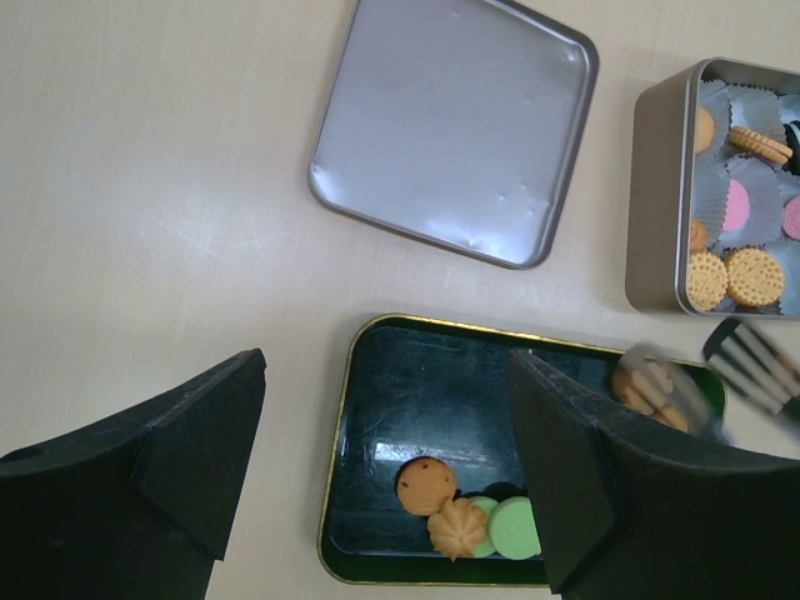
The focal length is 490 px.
the dark tray seen at (423, 393) forward offset from the fingertips along the gripper's pointing direction: 9.0 cm
L/R of the dark tray seen at (423, 393) w.r.t. gripper: right
the green cookie seen at (513, 528) left or right of hand: right
